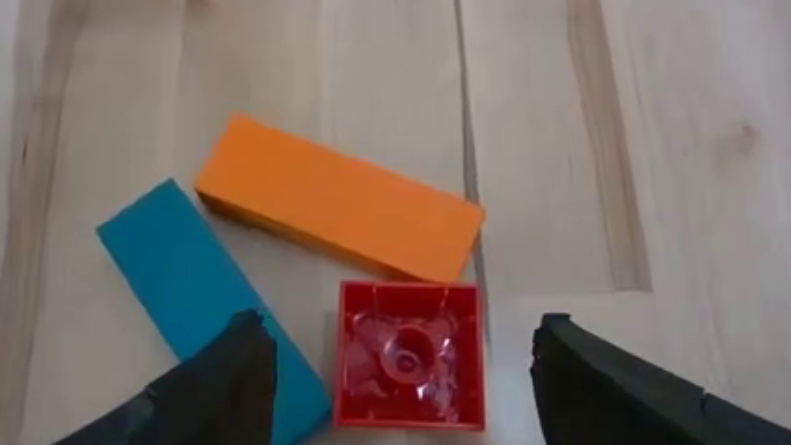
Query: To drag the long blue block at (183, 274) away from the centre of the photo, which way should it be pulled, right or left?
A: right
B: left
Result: B: left
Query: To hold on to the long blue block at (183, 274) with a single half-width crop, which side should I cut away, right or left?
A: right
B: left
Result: A: right
